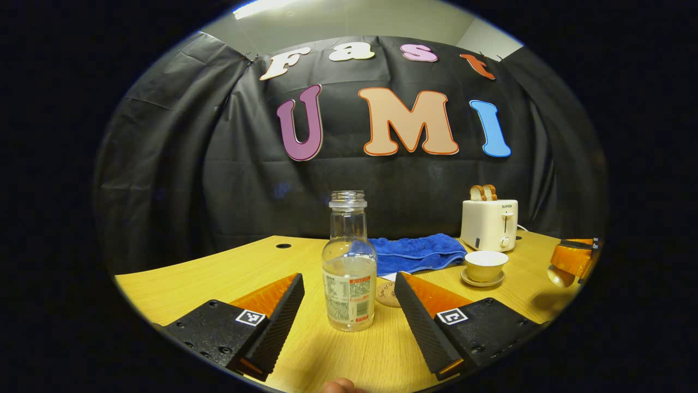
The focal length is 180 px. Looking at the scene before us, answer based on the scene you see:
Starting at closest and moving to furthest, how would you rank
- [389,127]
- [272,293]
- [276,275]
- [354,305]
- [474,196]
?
1. [272,293]
2. [354,305]
3. [276,275]
4. [474,196]
5. [389,127]

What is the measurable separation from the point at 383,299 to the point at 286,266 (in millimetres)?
259

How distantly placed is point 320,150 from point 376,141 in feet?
0.655

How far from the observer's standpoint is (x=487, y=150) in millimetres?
500

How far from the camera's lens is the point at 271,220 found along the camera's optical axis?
0.658 meters

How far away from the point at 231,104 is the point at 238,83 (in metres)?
0.202

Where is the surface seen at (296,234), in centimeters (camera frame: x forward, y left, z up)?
(65.7, 20.6, -16.4)

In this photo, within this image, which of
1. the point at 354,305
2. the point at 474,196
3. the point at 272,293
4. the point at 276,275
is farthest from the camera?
the point at 474,196

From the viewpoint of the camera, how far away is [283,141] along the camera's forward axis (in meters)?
0.626

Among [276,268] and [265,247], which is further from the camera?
[265,247]

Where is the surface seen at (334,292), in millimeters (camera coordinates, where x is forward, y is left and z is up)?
(154, 14, -109)

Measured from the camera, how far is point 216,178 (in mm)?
617

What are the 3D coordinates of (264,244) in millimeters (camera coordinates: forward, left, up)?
(557, 305, -189)

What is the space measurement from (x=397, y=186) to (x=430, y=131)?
25.9 cm

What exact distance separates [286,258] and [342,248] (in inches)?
13.75

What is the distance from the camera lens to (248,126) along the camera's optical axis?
0.645m

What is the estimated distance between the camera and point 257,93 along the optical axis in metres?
0.643

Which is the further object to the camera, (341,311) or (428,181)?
(428,181)

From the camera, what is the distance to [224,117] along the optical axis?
2.069 ft

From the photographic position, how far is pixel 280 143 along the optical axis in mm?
632

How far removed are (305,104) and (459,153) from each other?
24.69 inches

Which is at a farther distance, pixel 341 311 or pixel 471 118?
pixel 471 118

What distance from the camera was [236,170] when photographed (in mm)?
644
